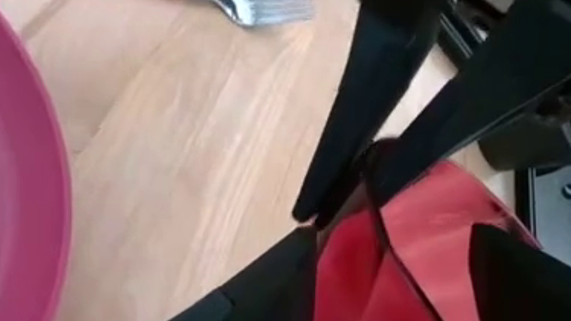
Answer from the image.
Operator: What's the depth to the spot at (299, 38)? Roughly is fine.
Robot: 35cm
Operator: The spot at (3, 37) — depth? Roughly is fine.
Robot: 20cm
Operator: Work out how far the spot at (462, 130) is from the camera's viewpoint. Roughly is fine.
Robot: 12cm
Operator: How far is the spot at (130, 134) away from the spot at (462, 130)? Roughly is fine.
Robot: 17cm
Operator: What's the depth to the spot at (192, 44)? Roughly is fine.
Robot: 28cm
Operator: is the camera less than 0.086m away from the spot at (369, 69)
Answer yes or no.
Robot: No
